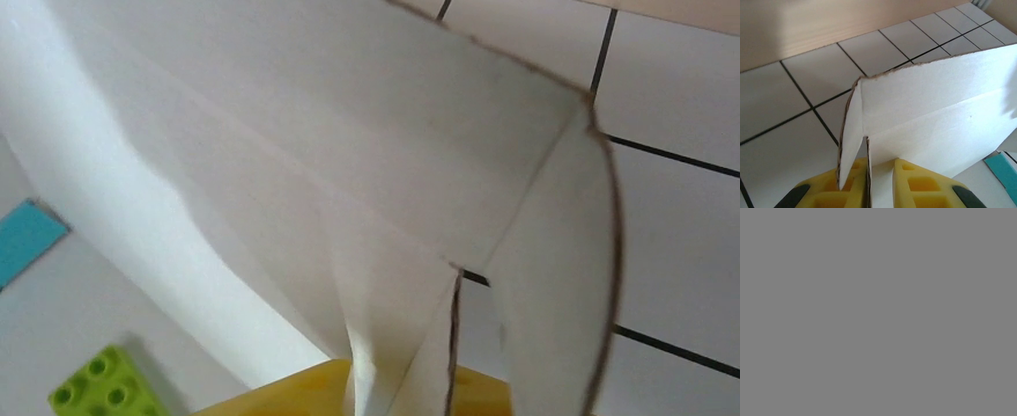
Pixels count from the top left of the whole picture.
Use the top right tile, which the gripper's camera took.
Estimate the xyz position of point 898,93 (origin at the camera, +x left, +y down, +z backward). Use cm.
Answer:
(-1.0, -0.5, -8.2)

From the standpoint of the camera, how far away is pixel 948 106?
108 mm

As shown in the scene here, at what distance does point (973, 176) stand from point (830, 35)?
0.304 meters

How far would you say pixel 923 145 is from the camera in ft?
0.387

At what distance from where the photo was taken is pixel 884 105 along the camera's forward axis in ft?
0.266

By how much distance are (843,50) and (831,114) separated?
0.430ft

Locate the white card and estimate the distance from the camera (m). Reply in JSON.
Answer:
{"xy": [934, 112], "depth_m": 0.104}

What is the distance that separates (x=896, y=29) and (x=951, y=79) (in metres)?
0.311

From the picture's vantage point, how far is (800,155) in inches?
7.69

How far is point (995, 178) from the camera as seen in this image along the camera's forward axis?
9.27 inches

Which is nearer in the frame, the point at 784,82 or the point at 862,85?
the point at 862,85

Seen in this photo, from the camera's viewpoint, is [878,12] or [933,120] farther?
[878,12]

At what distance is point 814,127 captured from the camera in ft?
0.709

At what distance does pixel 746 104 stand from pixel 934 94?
0.228 meters

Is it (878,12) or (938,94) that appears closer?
(938,94)

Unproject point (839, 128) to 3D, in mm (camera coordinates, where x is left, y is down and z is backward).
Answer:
(50, 31, -223)

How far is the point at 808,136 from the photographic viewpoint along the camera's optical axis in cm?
20.8

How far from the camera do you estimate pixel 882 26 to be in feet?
1.164
